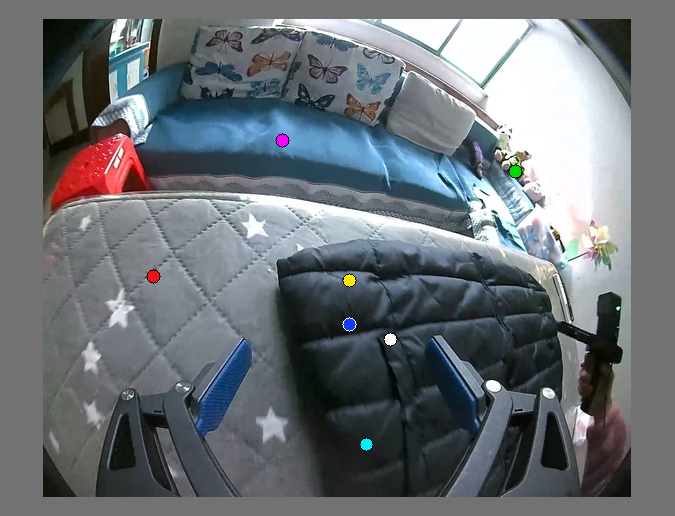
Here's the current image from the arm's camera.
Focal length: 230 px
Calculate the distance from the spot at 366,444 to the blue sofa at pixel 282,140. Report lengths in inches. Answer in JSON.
{"result_in": 40.4}
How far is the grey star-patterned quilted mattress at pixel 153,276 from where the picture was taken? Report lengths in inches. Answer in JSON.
{"result_in": 6.5}
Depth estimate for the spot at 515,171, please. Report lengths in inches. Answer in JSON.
{"result_in": 52.4}
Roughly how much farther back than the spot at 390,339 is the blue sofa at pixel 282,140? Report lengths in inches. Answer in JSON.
{"result_in": 26.5}
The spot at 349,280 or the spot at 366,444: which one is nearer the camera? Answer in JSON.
{"result": "spot at 366,444"}
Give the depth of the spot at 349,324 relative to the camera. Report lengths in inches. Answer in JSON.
{"result_in": 6.6}
